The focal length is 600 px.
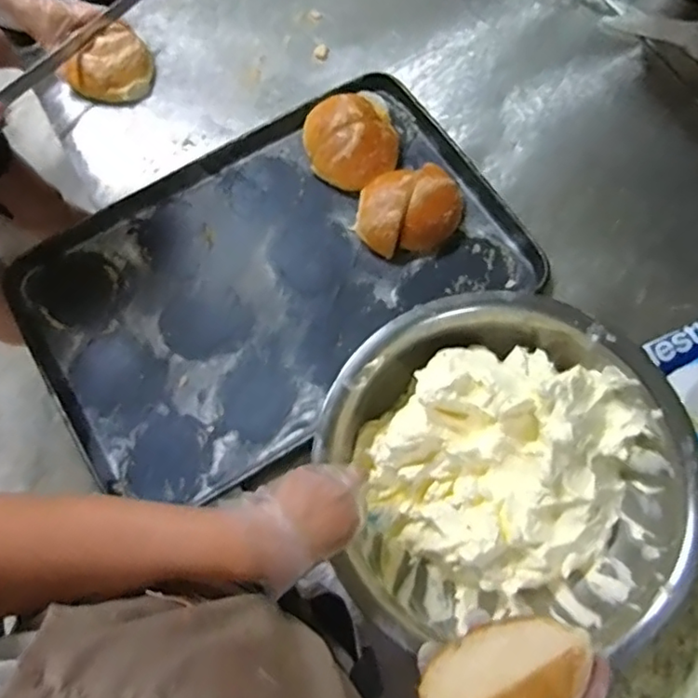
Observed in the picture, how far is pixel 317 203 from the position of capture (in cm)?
82.0

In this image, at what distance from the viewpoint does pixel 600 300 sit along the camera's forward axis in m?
0.759

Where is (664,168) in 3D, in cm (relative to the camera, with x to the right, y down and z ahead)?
(43.0, -24.5, 81.4)

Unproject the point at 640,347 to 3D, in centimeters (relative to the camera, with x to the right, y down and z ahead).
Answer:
(35.6, -0.2, 73.1)

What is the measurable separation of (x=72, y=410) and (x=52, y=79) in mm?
505

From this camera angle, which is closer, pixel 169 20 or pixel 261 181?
pixel 261 181

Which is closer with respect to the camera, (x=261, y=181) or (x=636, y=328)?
(x=636, y=328)

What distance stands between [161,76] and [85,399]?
496mm

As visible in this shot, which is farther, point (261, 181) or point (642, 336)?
point (261, 181)

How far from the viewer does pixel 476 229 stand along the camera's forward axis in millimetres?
804

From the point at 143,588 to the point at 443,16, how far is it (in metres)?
0.890

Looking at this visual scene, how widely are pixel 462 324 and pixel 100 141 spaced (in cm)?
58.8

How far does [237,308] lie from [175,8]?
1.723 feet

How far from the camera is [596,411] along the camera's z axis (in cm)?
64.7

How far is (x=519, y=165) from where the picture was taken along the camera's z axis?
821mm

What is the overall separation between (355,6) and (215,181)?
1.238 ft

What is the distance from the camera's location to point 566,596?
634 mm

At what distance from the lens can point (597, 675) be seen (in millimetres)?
403

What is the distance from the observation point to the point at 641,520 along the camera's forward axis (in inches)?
24.66

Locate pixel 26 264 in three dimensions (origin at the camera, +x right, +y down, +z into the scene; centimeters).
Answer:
(-42.5, -11.1, 78.8)

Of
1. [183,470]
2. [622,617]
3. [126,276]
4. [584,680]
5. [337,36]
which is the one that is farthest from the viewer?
[337,36]

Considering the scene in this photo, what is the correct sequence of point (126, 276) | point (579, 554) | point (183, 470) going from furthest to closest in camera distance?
point (126, 276) → point (183, 470) → point (579, 554)
